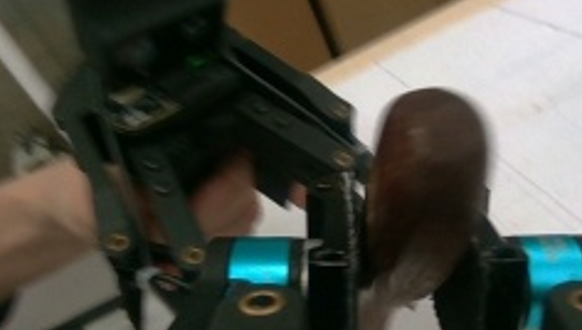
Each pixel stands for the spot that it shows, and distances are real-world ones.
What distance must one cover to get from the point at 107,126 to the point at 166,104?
0.02 metres

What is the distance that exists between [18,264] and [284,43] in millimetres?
1693

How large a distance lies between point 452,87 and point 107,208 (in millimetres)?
321

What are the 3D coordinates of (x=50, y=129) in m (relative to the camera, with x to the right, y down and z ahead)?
(-1.071, -0.156, 2.521)

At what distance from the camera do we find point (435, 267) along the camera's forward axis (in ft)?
0.28

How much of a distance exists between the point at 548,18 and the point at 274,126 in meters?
0.36

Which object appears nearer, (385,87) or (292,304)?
(292,304)

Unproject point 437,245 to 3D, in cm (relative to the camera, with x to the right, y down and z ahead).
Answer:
(2.3, 1.3, 8.3)

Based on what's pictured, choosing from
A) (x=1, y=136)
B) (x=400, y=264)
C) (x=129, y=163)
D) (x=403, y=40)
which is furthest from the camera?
(x=1, y=136)

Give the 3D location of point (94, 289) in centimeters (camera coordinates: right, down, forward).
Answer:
(-60.4, 38.9, 170.2)

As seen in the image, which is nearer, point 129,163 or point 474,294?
point 474,294

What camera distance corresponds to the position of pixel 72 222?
29.8cm

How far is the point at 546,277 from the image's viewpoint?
75mm

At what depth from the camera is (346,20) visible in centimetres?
185.3

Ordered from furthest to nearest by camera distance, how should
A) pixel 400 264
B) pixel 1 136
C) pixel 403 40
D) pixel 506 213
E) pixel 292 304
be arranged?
pixel 1 136, pixel 403 40, pixel 506 213, pixel 400 264, pixel 292 304

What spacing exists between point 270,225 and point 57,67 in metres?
2.57

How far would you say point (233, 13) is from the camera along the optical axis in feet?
6.08

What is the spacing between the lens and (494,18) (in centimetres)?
49.2

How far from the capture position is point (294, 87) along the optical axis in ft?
0.65

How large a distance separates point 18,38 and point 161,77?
8.792ft

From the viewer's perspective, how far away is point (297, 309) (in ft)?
0.22

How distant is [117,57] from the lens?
0.576 ft

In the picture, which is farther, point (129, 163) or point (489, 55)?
point (489, 55)
